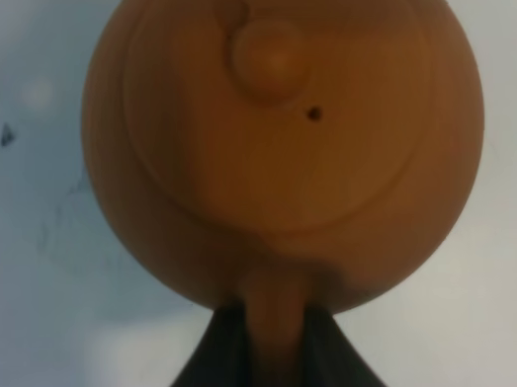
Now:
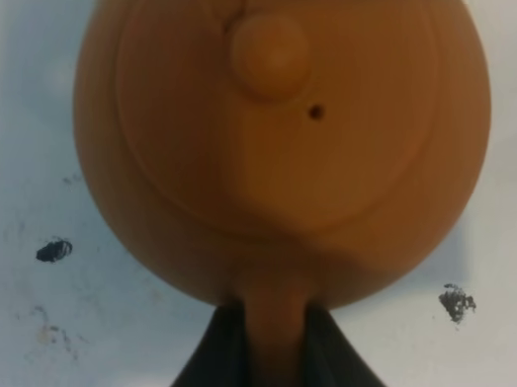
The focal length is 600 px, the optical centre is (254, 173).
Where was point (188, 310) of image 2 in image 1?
out of view
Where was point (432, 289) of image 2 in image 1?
out of view
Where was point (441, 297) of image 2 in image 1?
out of view
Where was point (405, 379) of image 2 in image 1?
out of view
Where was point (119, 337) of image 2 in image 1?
out of view
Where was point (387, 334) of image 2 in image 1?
out of view
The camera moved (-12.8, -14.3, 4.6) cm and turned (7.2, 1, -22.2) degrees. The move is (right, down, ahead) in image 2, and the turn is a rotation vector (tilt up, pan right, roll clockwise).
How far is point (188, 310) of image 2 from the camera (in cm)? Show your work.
Match in image 1: out of view, so can't triangulate
Estimated depth ≈ 15.9 cm
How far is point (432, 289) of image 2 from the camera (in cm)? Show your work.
Match in image 1: out of view, so can't triangulate
Estimated depth ≈ 15.5 cm
